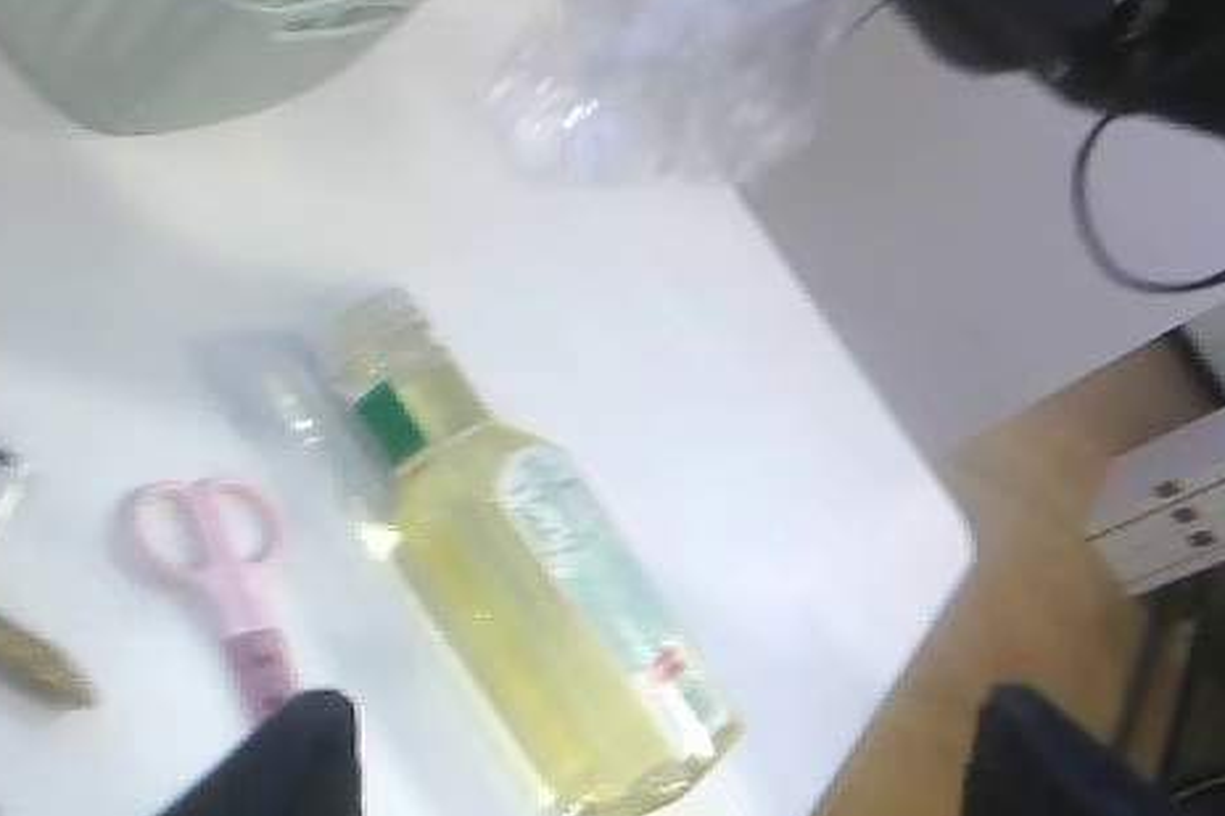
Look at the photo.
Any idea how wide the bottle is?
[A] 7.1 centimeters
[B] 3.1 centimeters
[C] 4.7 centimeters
[A]
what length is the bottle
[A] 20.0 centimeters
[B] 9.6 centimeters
[A]
